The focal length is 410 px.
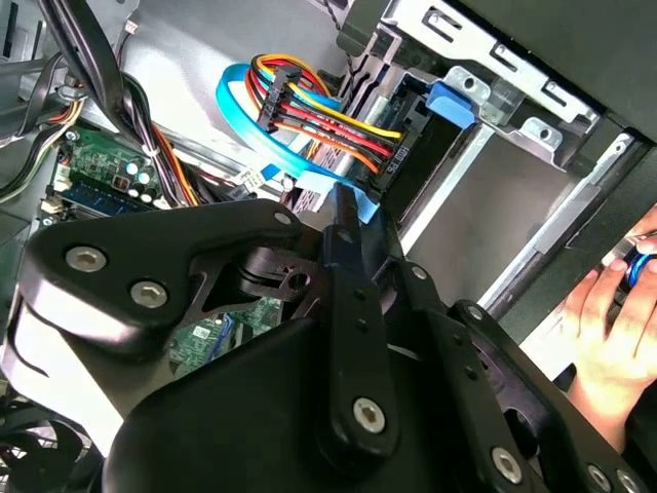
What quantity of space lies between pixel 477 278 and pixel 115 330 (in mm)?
189

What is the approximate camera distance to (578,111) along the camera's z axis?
0.444 ft

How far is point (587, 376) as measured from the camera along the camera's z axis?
395mm

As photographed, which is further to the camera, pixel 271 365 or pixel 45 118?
pixel 45 118

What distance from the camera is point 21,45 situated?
25.1cm

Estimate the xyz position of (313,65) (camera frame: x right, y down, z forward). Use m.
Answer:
(-0.009, -0.123, 0.278)

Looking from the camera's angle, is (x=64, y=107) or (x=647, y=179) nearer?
(x=647, y=179)

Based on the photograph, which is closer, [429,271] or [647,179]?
[647,179]

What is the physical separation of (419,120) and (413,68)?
0.062ft

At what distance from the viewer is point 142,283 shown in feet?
0.23

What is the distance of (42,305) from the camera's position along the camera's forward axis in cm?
6.5

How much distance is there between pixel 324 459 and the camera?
62mm

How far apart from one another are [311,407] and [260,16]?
0.26 meters

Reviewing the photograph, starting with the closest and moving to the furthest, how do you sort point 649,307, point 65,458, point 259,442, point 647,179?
point 259,442 < point 647,179 < point 65,458 < point 649,307

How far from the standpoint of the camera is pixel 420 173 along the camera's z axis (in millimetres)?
159

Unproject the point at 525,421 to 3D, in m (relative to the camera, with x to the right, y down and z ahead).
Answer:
(0.049, 0.044, 0.099)

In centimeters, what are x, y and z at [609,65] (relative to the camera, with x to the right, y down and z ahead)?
(8.8, -5.6, 12.5)

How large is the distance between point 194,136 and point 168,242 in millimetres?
238

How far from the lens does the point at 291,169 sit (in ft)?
0.50

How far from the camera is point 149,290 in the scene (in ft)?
0.23

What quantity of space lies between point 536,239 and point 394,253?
0.225 ft

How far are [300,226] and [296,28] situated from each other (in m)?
0.21

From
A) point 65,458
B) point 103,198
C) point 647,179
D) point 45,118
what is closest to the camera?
point 647,179
